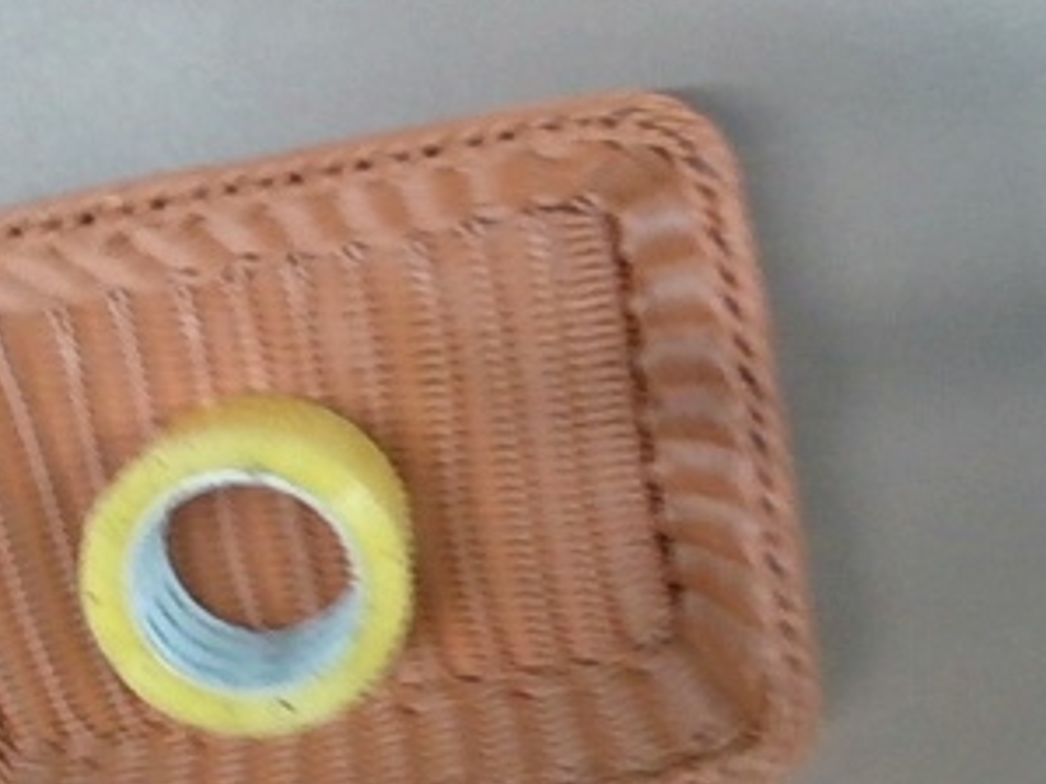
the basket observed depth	18.2 in
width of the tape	4.6 in
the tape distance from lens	18.2 in
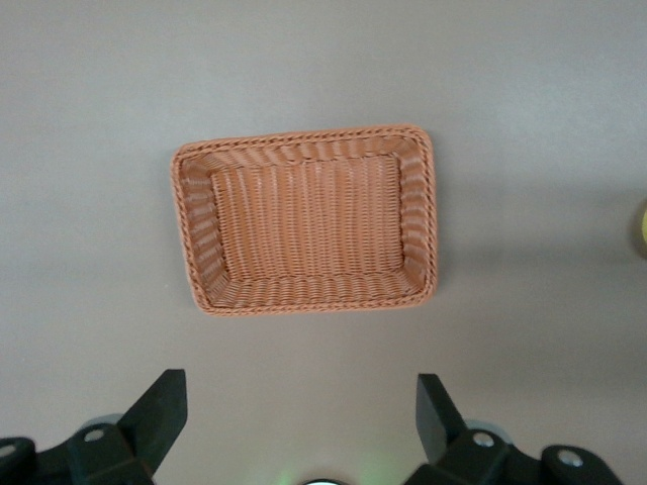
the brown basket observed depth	19.9 in
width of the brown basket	9.5 in
